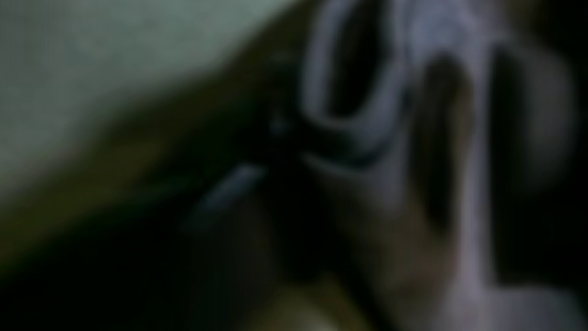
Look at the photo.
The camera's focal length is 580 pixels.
* **camera range to the spot at 22,103:** 107 millimeters
* **distance camera to the spot at 307,22:** 109 millimeters
* **straight-line distance the spot at 392,321 to the spot at 307,22:** 63 millimeters
* **the spot at 485,27 to the spot at 167,24 dist:** 62 millimeters
